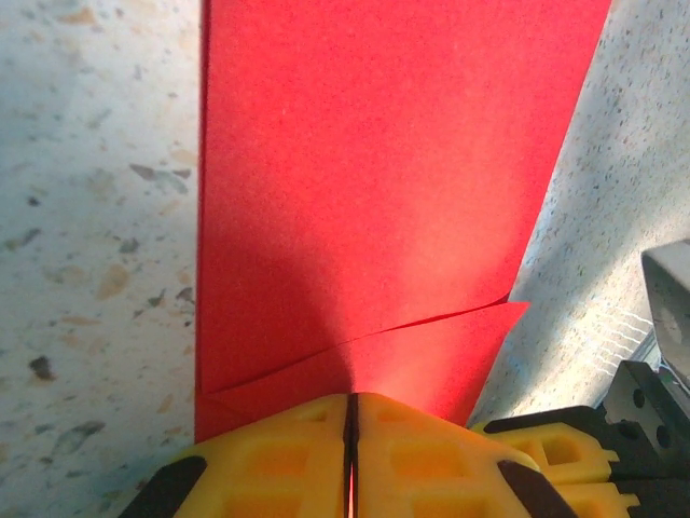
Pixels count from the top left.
Prompt: Estimate the distance from the camera to pixel <610, 461>.
Response: From where the picture was taken, pixel <610, 461> is about 4.9 in away.

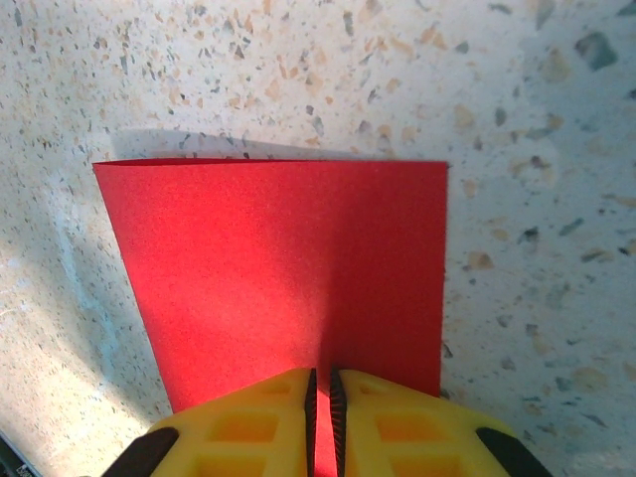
Prompt: Estimate the distance from the camera to pixel <182, 399>.
Response: From where the picture was taken, pixel <182, 399> is about 5.4 in away.

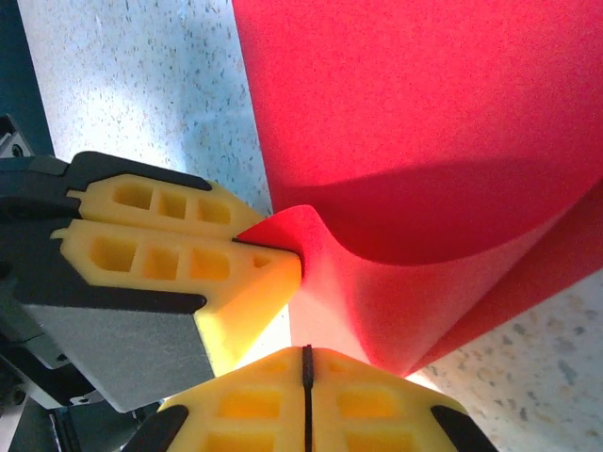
Prompt: Estimate the distance from the camera to pixel <159, 280>.
Response: From where the picture was taken, pixel <159, 280> is about 3.4 in away.

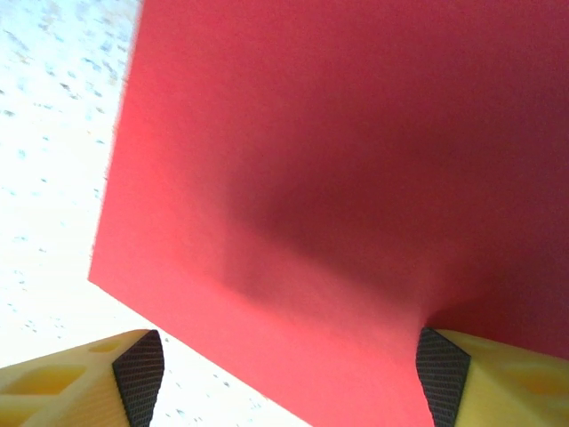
Prompt: Estimate the distance from the camera to pixel <279, 140>.
Response: From where the picture was taken, pixel <279, 140> is about 3.6 in away.

